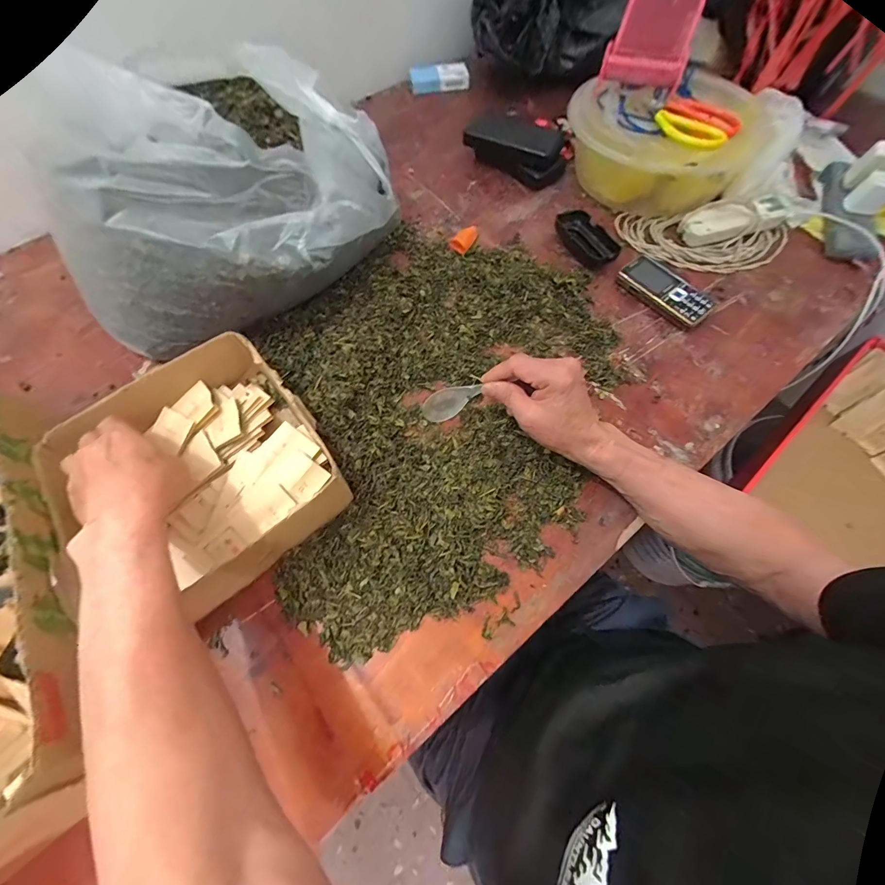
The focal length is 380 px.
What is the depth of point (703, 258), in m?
0.527
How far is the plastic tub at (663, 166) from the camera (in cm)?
59.3
